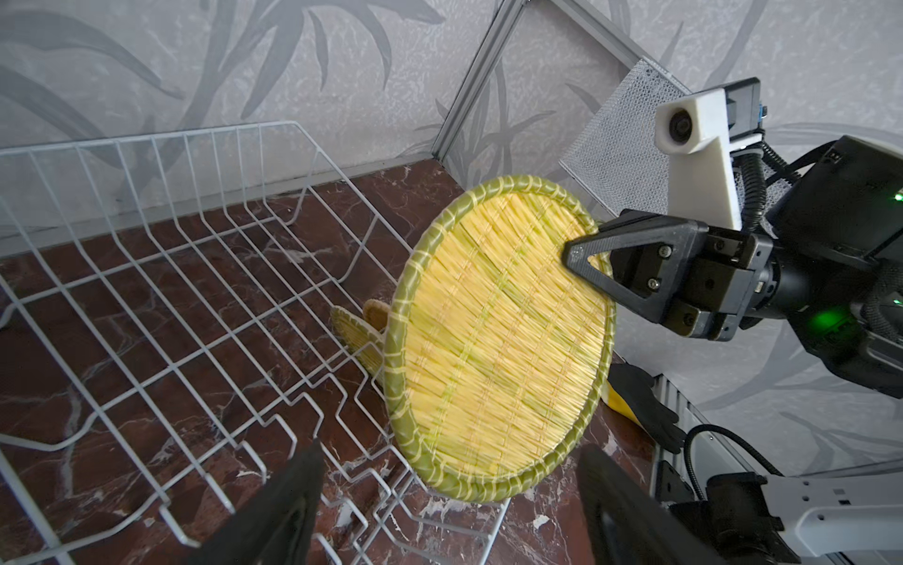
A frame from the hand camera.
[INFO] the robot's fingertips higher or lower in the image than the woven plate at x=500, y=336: lower
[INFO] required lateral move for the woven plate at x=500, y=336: right
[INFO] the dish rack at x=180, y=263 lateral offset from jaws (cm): left by 30.3
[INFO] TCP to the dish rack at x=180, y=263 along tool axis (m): 0.263
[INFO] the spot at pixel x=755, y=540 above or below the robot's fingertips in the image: below
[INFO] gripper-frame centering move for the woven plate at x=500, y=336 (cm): right by 3.1, down by 2.8
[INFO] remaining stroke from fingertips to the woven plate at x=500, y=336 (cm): 9.7
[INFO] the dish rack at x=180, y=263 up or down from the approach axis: down
